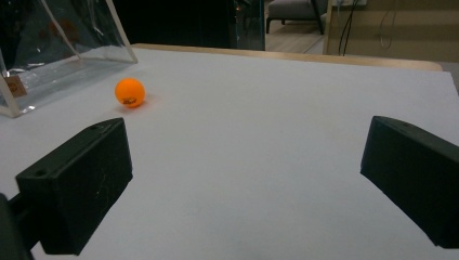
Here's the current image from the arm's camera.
Input: Please work out how wide the ball at (130,93) is. (in cm) No need to be exact. Say it as you would aloud.
Output: four centimetres
Input: Which one is less deep in the scene, the ball at (130,93) or the bag at (60,49)?
Output: the ball
